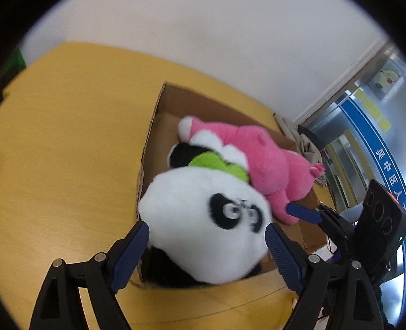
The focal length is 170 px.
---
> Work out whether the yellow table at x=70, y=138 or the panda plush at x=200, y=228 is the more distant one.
the yellow table
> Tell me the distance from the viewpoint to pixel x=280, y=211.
around 34.2 cm
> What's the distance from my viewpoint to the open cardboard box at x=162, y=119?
around 35.8 cm
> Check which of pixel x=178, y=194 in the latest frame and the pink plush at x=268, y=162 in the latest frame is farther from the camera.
the pink plush at x=268, y=162 in the latest frame
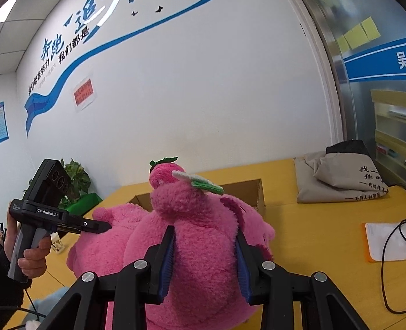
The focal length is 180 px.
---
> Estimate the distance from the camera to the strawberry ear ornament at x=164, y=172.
around 11.2 cm
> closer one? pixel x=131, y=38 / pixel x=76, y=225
pixel x=76, y=225
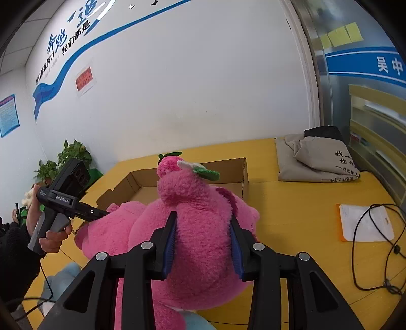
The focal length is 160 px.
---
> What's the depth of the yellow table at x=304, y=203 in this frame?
around 33.2 cm
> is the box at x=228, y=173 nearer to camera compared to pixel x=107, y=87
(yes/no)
yes
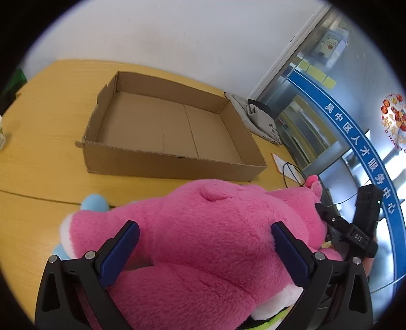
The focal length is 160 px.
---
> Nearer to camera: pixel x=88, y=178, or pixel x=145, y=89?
pixel x=88, y=178
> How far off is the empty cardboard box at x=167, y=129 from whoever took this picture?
around 41.4 cm
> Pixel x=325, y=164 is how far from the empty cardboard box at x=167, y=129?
around 78.9 cm
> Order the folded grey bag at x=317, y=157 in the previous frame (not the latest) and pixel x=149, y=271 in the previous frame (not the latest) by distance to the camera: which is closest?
pixel x=149, y=271 in the previous frame (not the latest)
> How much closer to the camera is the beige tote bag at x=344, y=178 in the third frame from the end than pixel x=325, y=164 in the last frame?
24.6 cm
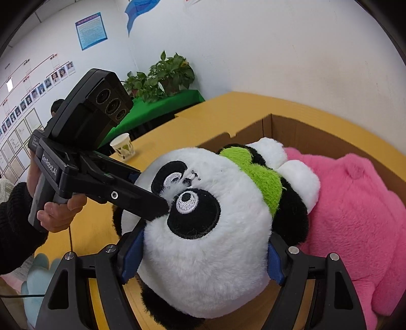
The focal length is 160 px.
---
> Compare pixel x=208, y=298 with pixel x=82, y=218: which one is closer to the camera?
pixel x=208, y=298
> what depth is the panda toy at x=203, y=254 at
around 7.5 cm
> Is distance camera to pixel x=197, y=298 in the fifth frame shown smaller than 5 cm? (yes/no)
no
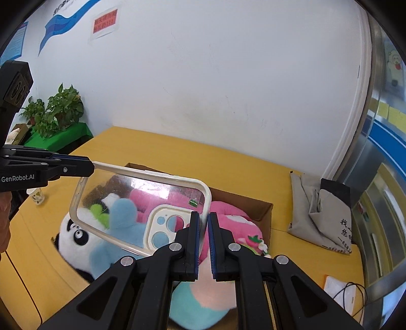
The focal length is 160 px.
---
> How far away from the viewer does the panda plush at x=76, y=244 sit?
around 19.2 cm
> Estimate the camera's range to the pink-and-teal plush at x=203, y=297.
around 16.4 cm
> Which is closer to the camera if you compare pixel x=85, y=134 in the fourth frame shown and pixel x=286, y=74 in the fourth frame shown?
pixel x=85, y=134 in the fourth frame shown
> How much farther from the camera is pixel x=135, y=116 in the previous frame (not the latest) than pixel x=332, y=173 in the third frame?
56.8 cm
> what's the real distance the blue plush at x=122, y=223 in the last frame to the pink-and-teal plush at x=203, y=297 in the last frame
around 14.6 cm
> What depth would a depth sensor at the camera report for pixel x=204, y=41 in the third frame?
around 55.7 cm
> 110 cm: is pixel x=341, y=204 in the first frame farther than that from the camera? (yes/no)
no
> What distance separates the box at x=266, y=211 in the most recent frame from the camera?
around 39.0 cm
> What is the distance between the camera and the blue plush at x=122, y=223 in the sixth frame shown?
around 13.1 cm
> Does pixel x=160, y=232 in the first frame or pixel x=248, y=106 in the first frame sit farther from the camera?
pixel x=248, y=106 in the first frame
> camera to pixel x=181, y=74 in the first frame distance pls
around 56.2 cm
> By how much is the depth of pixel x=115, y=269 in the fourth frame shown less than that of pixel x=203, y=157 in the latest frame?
61.3 cm
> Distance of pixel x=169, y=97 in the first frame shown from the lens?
around 34.4 cm
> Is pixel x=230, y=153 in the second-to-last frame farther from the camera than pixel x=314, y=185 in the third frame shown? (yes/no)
no
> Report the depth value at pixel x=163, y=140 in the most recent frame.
around 76.9 cm
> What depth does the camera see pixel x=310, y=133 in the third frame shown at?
around 54.4 cm
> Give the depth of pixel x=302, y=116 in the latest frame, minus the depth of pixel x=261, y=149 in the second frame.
-28.1 cm
